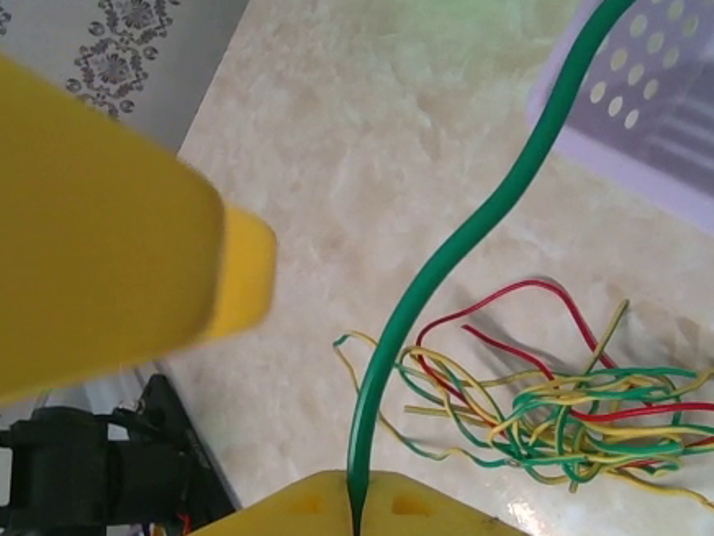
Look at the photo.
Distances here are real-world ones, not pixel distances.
Pixel (639, 64) and pixel (298, 268): distance?
27.2 cm
Pixel (164, 479) and pixel (505, 10): distance?
40.1 cm
Pixel (587, 231) and pixel (655, 466): distance?
11.1 cm
Give the depth of pixel (298, 268) relative to the camera.
47.0 cm
What's the depth of pixel (164, 479) in this frame?
48.2 cm
Is it more than 11 cm from the camera to pixel (639, 64)? Reply YES or NO.
YES
camera to pixel (505, 10) longer than camera to pixel (655, 466)? Reply YES or NO.
YES
Would pixel (498, 127) be farther from the viewpoint than pixel (587, 231)? Reply YES or NO.
YES
